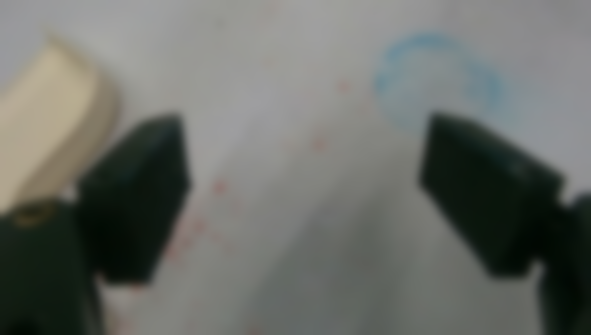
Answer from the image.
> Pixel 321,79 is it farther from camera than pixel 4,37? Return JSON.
{"answer": false}
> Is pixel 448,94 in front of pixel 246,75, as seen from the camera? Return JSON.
{"answer": true}
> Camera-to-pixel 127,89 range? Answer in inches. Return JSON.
{"answer_in": 7.3}
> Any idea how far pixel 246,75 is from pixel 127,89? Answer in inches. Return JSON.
{"answer_in": 2.8}
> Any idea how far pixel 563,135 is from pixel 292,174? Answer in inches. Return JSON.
{"answer_in": 3.8}
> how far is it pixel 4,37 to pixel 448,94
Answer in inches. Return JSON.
{"answer_in": 11.7}
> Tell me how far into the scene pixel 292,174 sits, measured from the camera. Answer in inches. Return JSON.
{"answer_in": 5.6}
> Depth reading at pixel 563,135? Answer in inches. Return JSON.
{"answer_in": 4.8}
